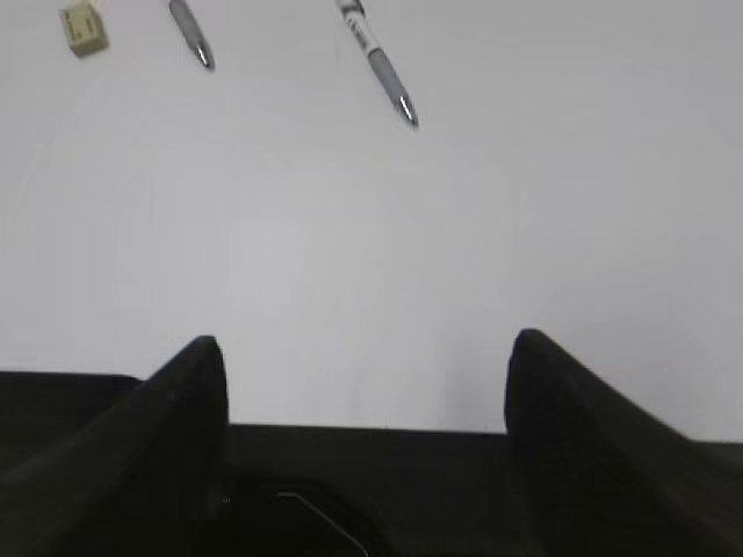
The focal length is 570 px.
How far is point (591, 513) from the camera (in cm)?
8.3
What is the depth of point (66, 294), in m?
0.34
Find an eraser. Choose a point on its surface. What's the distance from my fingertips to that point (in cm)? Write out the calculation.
Where the fingertips would meet: pixel (368, 376), depth ≈ 12.1 cm
Eraser: pixel (85, 26), depth ≈ 38.0 cm
Forward = object depth − fingertip depth = 38.0 − 12.1 = 25.9 cm
Right of the fingertips ≈ -19.0 cm
Down from the fingertips ≈ -17.8 cm
Distance = √(forward² + right² + down²) = √(25.9² + (-19.0)² + (-17.8)²) = 36.7 cm
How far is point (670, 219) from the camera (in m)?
0.33
